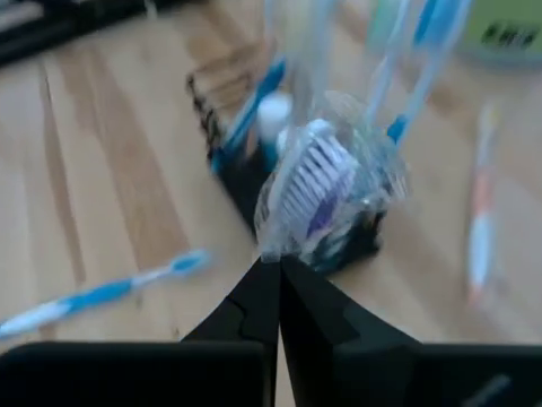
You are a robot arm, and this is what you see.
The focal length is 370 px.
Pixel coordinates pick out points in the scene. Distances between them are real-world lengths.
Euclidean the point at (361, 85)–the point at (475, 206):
16.9 centimetres.
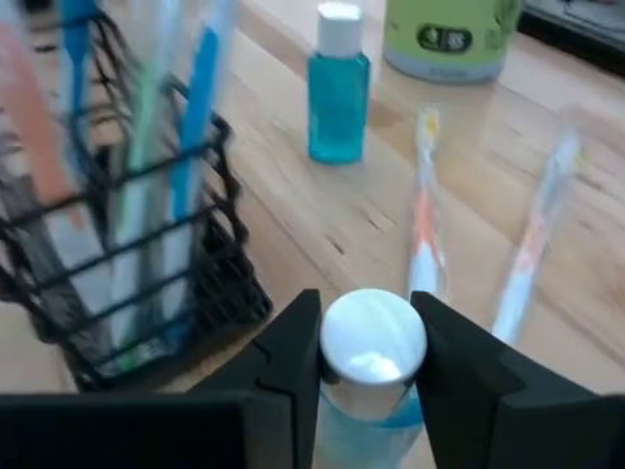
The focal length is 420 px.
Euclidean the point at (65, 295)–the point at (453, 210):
19.7 centimetres.
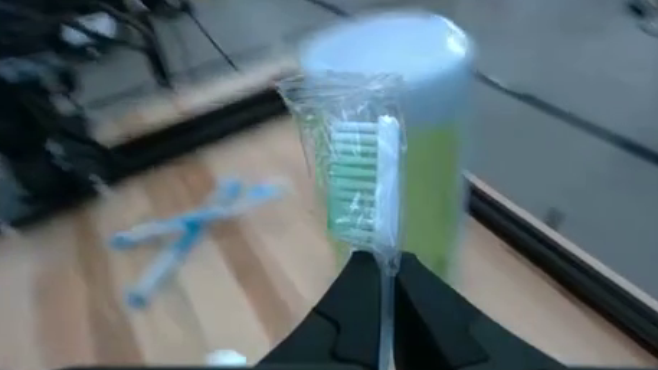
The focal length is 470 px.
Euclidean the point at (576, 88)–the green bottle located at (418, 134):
239.8 centimetres.
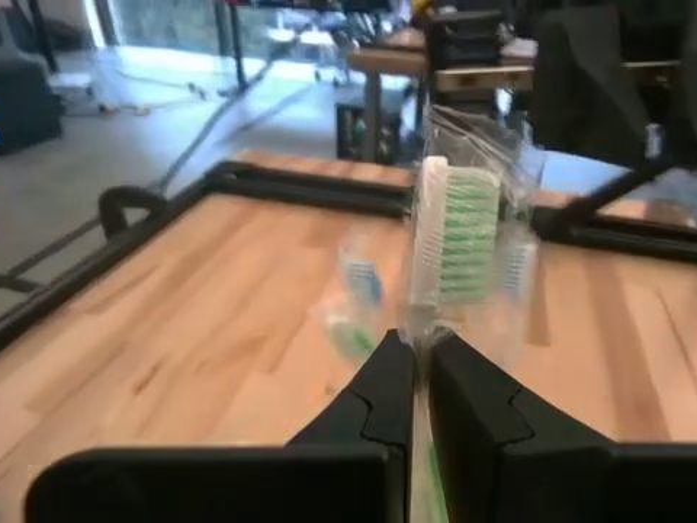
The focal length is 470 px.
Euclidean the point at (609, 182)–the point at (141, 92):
441.4 centimetres.
